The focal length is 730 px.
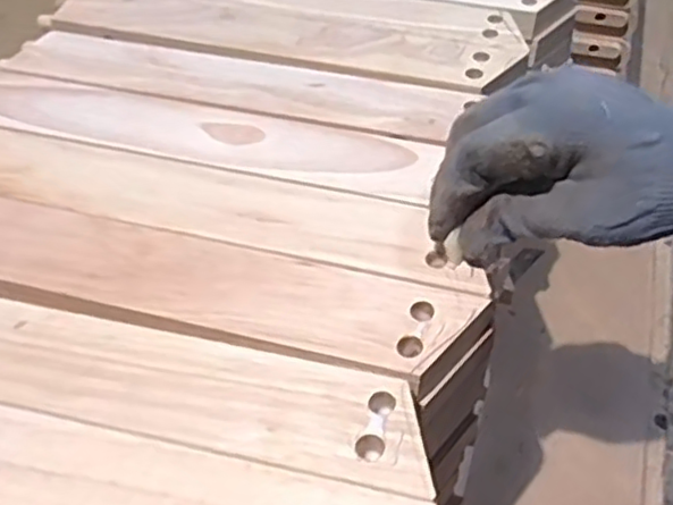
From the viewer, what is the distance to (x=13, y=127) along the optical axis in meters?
0.40

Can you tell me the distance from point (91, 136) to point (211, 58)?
85 mm

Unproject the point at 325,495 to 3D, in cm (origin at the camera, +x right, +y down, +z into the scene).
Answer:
(-0.3, 8.0, 24.9)

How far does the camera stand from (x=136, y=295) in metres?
0.32

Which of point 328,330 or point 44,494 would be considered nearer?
point 44,494

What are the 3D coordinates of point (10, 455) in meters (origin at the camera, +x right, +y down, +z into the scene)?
(-0.111, 0.070, 0.271)

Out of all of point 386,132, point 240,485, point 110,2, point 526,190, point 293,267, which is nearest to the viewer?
point 240,485

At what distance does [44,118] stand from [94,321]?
145 mm

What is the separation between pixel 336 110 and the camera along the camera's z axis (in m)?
0.39

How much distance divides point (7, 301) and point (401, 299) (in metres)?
0.16

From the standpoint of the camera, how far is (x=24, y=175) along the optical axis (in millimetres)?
369

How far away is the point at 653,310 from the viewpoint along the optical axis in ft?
2.00

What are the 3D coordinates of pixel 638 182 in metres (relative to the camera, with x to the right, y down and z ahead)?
(0.112, -0.026, 0.260)

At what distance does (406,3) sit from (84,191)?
23.1 centimetres

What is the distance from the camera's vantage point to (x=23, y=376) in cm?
29.4

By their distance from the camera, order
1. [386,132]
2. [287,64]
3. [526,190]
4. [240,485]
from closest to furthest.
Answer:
[240,485] → [526,190] → [386,132] → [287,64]

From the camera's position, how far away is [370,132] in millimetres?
377

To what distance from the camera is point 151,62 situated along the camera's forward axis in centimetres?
43.0

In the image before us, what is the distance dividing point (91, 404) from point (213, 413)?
0.150 feet

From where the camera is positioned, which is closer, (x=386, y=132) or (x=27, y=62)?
(x=386, y=132)

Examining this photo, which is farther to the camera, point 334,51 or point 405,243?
point 334,51

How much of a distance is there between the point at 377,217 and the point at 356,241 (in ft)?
0.06

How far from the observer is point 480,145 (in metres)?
0.27
